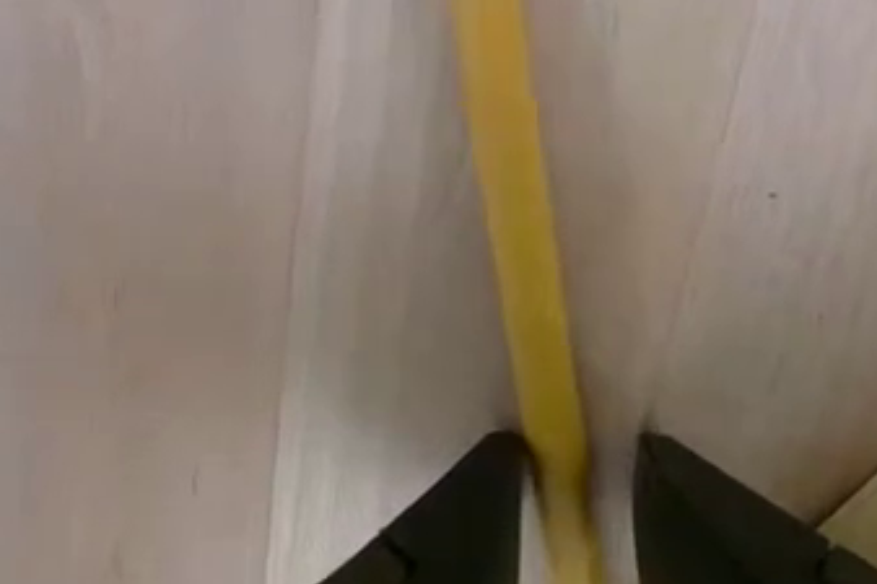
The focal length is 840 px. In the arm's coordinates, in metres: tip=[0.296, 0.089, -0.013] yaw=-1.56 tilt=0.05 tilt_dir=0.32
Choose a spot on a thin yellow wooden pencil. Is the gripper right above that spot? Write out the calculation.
Thin yellow wooden pencil: pixel (520, 297)
Spot straight below the gripper: (579, 474)
Offset right in the image ≈ -0.008 m
Offset up in the image ≈ 0.025 m
Image right, in the arm's axes = (cos(yaw), sin(yaw)) = (cos(-1.56), sin(-1.56)) = (0.011, -1.000)
Image up, in the arm's axes = (-sin(yaw), cos(yaw)) = (1.000, 0.011)
Move = offset right · image right + offset up · image up = -0.008 · (0.011, -1.000) + 0.025 · (1.000, 0.011) = (0.025, 0.008) m
New position = tip + move = (0.296, 0.089) + (0.025, 0.008) = (0.321, 0.097) m
Length of the move = √(0.025² + 0.008²) = 0.026 m
Lined up (within 0.02 m)? 0.026 ≥ 0.02, so no
